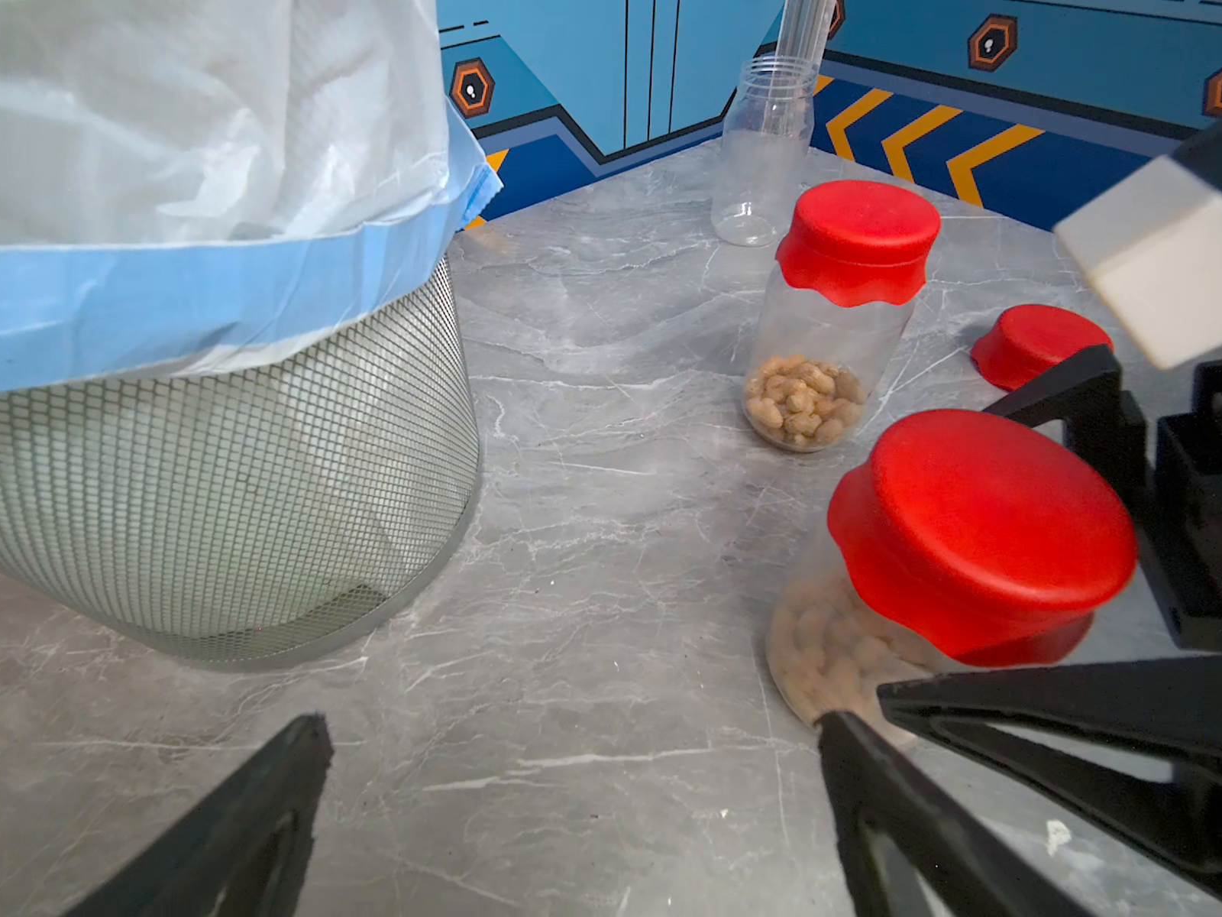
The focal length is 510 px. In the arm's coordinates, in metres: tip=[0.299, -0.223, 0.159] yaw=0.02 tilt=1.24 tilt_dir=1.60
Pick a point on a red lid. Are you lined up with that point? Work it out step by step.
Red lid: pixel (983, 533)
Going straight down, the gripper lands at: (588, 866)
Error right in the picture ≈ 0.110 m
Error up in the picture ≈ 0.052 m
Picture right, in the arm's axes = (cos(yaw), sin(yaw)) = (cos(0.02), sin(0.02)) = (1.000, 0.020)
Picture up, in the arm's axes = (-sin(yaw), cos(yaw)) = (-0.020, 1.000)
Move = error right × picture right + error up × picture up = 0.110 × (1.000, 0.020) + 0.052 × (-0.020, 1.000) = (0.109, 0.054) m
Goal = tip + move = (0.299, -0.223) + (0.109, 0.054) = (0.408, -0.169) m
Length of the move = √(0.109² + 0.054²) = 0.122 m
Lined up (within 0.02 m)? 0.122 ≥ 0.02, so no
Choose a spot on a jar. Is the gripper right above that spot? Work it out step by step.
Jar: pixel (845, 284)
Going straight down, the gripper lands at: (588, 866)
Error right in the picture ≈ 0.128 m
Error up in the picture ≈ 0.195 m
Picture right, in the arm's axes = (cos(yaw), sin(yaw)) = (cos(0.02), sin(0.02)) = (1.000, 0.020)
Picture up, in the arm's axes = (-sin(yaw), cos(yaw)) = (-0.020, 1.000)
Move = error right × picture right + error up × picture up = 0.128 × (1.000, 0.020) + 0.195 × (-0.020, 1.000) = (0.124, 0.198) m
Goal = tip + move = (0.299, -0.223) + (0.124, 0.198) = (0.423, -0.025) m
Length of the move = √(0.124² + 0.198²) = 0.234 m
Lined up (within 0.02 m)? 0.234 ≥ 0.02, so no
